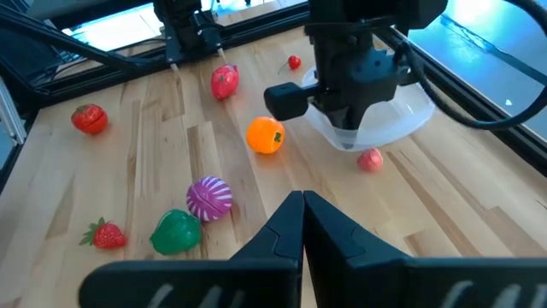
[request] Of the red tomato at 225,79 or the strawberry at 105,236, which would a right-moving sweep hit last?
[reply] The red tomato.
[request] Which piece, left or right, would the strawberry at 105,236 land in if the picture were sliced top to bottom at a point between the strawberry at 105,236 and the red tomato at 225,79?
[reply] Left.
